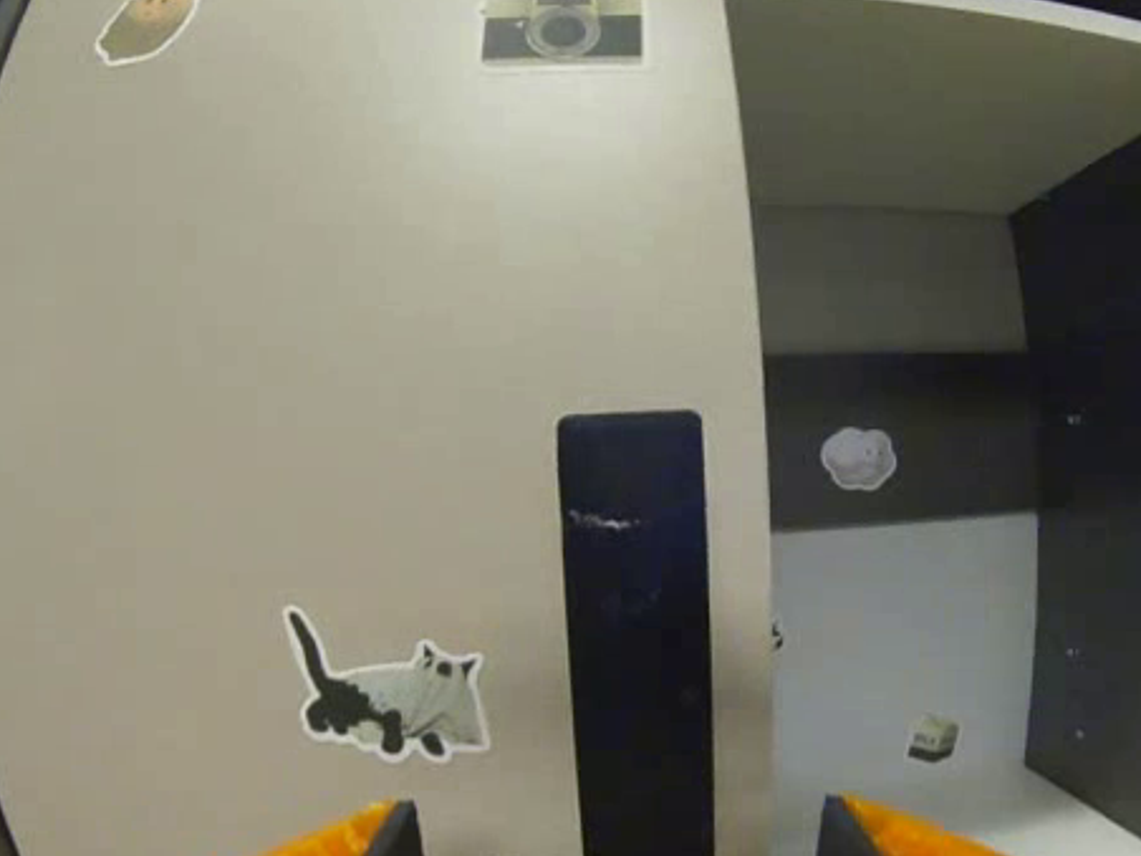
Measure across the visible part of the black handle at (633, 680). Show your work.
Physical span ≈ 2.9 cm
Opposite edges: (569, 683), (710, 678)
Apparent span = √((710 - 569)² + (683 - 678)²) = 141 px
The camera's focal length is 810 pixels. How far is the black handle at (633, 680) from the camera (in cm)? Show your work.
Distance = focal length · physical span / apparent span = 810 · 2.9 / 141 = 16.7 cm
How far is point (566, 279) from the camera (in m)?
0.191
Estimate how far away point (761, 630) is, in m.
0.188
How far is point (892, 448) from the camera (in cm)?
47.6
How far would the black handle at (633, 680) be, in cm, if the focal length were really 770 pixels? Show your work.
Distance = focal length · physical span / apparent span = 770 · 2.9 / 141 = 15.8 cm
